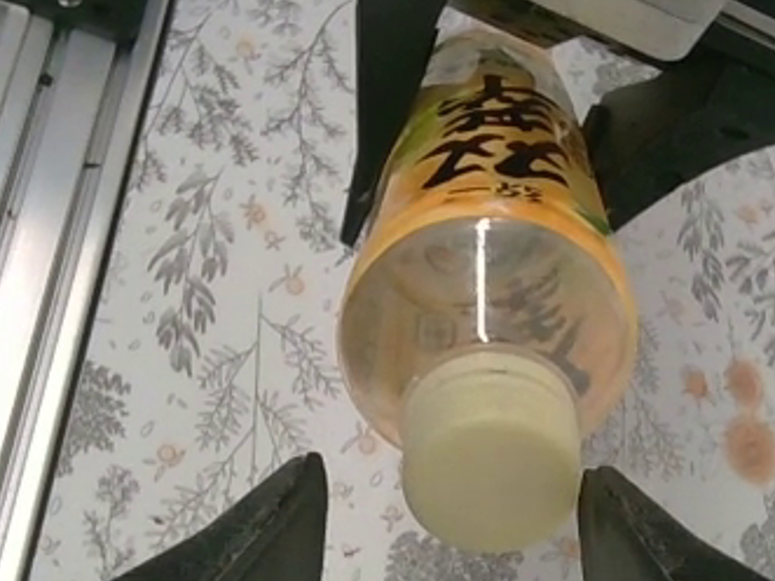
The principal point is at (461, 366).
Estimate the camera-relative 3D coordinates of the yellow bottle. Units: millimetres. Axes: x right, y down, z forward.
(5, -8, 170)
